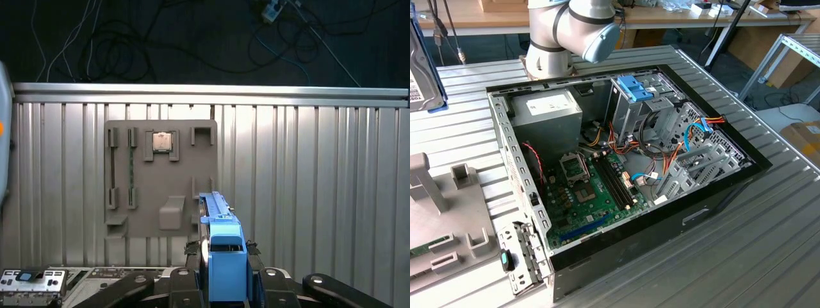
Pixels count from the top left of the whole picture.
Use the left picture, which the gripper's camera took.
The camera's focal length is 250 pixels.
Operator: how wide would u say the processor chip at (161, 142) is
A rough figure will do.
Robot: Roughly 3 cm
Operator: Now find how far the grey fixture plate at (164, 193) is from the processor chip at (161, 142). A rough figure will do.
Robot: Roughly 9 cm
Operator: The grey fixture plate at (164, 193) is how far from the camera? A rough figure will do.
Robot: Roughly 47 cm
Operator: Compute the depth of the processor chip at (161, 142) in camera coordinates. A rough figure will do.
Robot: Roughly 45 cm
